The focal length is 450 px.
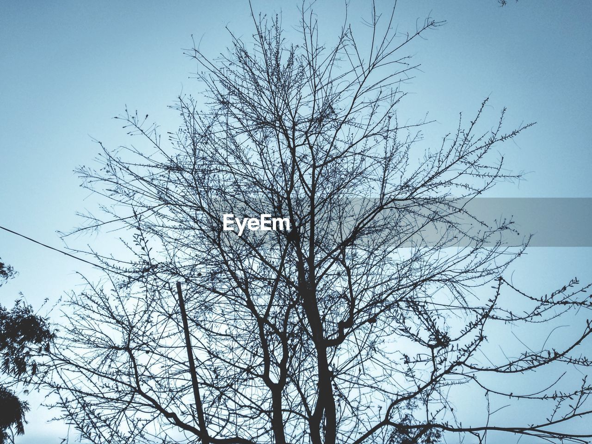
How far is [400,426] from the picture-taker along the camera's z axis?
3.66m

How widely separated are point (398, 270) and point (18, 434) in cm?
1418

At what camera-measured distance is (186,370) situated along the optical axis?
3.94m

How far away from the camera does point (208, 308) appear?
4066 millimetres

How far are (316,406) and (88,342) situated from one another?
2089mm

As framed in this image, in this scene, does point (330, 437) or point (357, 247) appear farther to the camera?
point (357, 247)

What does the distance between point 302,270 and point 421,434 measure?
1.65m

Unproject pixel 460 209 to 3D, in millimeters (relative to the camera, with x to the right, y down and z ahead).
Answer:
(1507, -112, 4109)

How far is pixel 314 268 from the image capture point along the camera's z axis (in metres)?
4.30

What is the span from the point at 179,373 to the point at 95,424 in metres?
0.75

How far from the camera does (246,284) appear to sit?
4.04 m

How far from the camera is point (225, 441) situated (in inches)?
150

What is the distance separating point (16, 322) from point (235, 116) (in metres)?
11.5

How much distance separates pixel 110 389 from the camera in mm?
3838

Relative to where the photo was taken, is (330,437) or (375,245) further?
(375,245)

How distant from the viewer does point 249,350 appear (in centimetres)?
404

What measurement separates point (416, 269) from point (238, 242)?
1678mm

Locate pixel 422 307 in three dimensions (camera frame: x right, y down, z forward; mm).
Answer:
(983, 667, 3482)

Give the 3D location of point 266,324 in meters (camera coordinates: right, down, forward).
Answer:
(-0.28, 0.97, 4.23)

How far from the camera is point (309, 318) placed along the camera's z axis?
13.1 feet
